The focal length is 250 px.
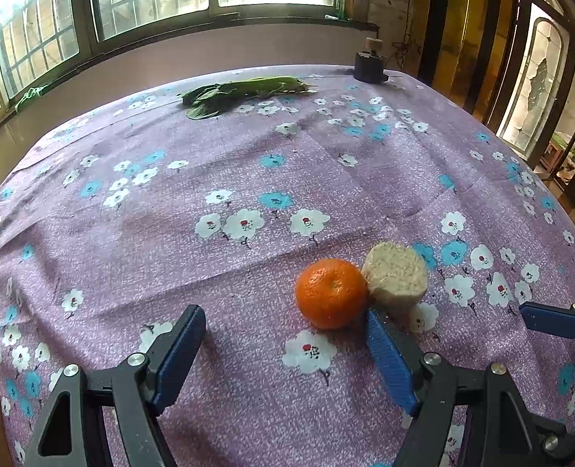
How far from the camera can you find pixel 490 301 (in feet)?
0.368

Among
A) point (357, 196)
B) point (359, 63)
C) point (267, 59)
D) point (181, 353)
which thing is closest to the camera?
point (181, 353)

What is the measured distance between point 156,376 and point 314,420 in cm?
7.4

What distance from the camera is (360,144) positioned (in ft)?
0.766

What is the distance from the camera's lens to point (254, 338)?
11.7 cm

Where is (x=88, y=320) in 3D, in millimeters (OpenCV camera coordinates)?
(-127, 54, 114)

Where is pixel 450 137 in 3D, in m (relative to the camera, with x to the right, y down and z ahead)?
(0.223, -0.132, 0.270)

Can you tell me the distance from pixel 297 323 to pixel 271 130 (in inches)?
7.90

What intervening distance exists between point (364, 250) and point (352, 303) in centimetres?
5.4

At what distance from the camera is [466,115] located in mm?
332

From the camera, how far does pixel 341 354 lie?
11.1 cm

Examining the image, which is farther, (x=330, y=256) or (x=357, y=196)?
(x=357, y=196)

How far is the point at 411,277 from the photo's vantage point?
0.108 m

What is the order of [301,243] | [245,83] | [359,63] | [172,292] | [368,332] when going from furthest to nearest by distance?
[359,63], [245,83], [301,243], [172,292], [368,332]

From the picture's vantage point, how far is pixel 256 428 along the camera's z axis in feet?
0.286

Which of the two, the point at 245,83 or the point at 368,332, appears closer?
the point at 368,332

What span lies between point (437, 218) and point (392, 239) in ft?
0.147

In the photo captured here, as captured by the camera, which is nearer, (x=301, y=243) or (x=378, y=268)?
(x=378, y=268)

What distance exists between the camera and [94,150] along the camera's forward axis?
9.79 inches

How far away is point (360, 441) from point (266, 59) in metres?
1.202

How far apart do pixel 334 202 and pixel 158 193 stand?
5.59 inches

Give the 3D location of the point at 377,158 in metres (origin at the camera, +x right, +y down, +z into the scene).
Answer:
(0.086, -0.071, 0.220)

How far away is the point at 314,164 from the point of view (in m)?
0.208
